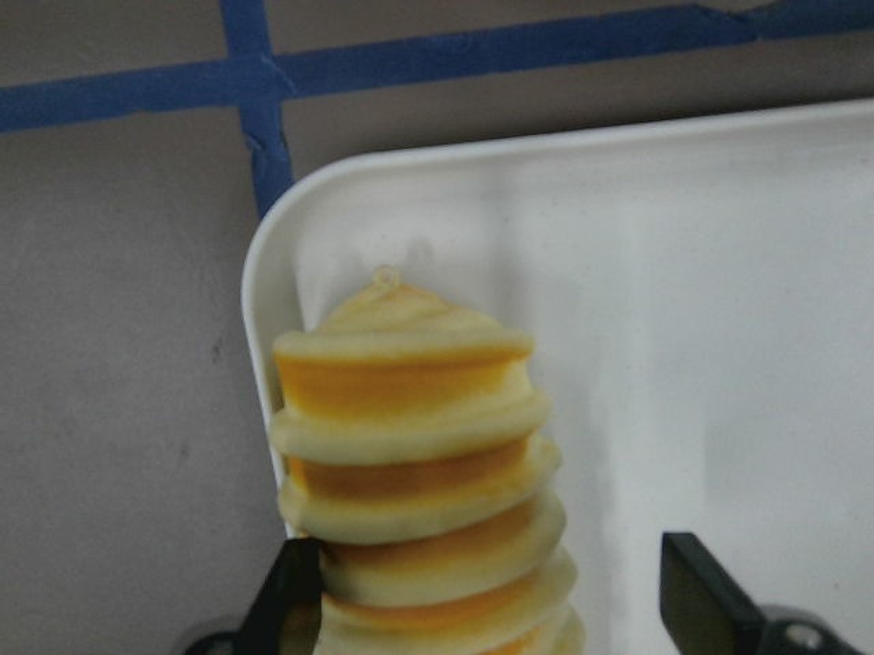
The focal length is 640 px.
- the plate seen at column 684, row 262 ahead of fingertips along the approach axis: 0.6 cm
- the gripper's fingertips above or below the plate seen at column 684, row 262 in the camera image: Below
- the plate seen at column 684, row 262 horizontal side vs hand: Right
